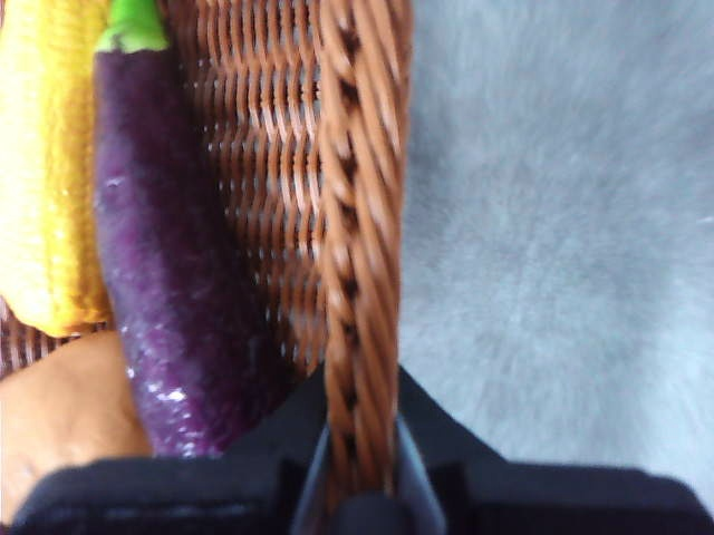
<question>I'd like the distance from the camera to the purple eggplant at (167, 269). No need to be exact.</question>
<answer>15 centimetres</answer>
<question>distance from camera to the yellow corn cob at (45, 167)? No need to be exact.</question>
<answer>17 centimetres</answer>
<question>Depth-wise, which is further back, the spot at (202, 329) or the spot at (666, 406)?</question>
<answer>The spot at (666, 406)</answer>
